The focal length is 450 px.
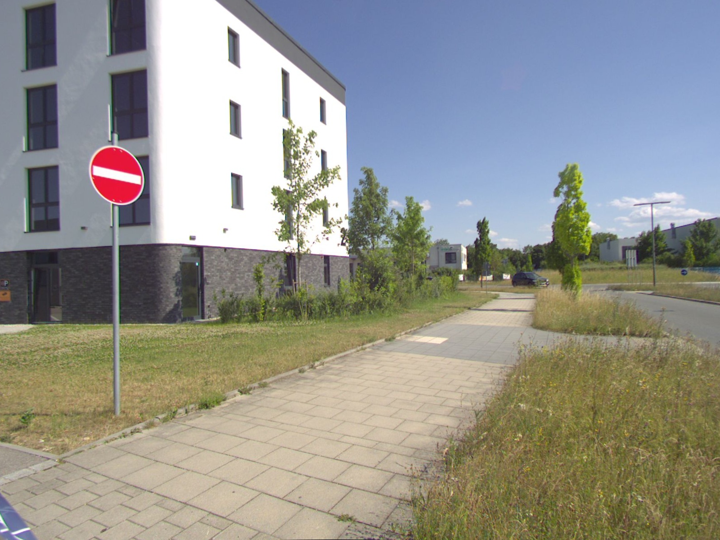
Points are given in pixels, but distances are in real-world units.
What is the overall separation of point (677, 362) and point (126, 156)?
24.7ft

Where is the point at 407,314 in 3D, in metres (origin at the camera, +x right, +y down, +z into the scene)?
(1.74, 1.58, 16.49)

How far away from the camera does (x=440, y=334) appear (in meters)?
11.4

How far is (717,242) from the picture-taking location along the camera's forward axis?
248 ft

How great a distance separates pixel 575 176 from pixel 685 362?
569 inches

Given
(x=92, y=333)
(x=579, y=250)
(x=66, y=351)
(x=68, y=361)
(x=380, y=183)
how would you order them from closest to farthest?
(x=68, y=361) < (x=66, y=351) < (x=92, y=333) < (x=579, y=250) < (x=380, y=183)

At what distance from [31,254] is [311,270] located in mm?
13434

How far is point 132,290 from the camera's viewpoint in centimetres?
1629

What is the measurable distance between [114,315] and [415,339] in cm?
1208

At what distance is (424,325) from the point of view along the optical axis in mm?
12605

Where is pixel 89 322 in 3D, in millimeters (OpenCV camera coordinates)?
(-10272, 1962, 16632)

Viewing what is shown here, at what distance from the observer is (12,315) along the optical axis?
1747 cm

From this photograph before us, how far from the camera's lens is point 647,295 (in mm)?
33021

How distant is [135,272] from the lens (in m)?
16.3

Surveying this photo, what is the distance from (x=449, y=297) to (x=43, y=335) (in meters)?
22.3

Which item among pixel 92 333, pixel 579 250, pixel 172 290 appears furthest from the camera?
pixel 579 250

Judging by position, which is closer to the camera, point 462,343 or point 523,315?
point 462,343

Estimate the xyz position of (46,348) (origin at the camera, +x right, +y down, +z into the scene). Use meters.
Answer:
(-7.07, 1.73, 9.81)

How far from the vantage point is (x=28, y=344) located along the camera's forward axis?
10.6 meters

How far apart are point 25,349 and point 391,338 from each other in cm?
840

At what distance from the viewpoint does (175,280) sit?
16.3 metres

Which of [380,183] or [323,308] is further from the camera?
[380,183]

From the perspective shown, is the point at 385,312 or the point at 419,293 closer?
the point at 385,312
